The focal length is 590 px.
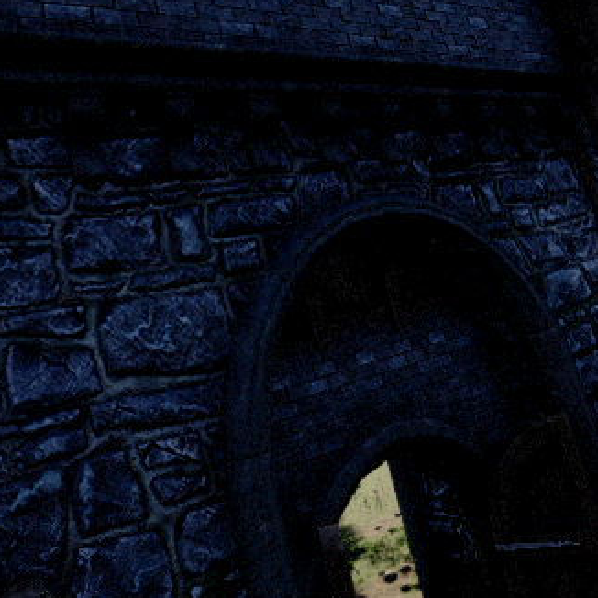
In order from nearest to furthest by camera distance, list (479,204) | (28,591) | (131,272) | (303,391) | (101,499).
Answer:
(28,591)
(101,499)
(131,272)
(303,391)
(479,204)

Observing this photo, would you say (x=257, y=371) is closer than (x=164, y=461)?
No

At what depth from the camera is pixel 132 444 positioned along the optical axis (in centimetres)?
542

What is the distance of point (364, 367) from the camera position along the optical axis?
8.10 m

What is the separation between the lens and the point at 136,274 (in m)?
5.69

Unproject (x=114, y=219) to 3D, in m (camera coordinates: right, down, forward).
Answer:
(-1.81, -0.80, 5.66)

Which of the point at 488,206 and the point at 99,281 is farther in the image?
the point at 488,206

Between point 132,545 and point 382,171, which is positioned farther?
point 382,171

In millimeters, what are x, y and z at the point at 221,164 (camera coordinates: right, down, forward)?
(-875, -1526, 6397)

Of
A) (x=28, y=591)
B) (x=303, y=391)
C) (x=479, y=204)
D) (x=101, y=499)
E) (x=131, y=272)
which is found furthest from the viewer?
(x=479, y=204)

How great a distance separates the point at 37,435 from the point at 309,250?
3.16 meters

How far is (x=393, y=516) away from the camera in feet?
59.2

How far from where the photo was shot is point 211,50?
19.5ft

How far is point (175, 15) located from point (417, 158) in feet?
12.7

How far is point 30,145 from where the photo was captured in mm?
5343

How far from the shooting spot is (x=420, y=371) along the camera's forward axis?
860cm

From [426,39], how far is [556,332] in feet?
14.8

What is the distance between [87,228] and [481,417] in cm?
628

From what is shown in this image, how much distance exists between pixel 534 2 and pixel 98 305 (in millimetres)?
9136

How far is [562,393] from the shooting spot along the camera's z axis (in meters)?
8.44

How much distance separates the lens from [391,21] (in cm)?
768

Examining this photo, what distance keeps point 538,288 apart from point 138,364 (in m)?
6.00

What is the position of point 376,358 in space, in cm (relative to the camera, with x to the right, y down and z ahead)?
(105, 74, 824)
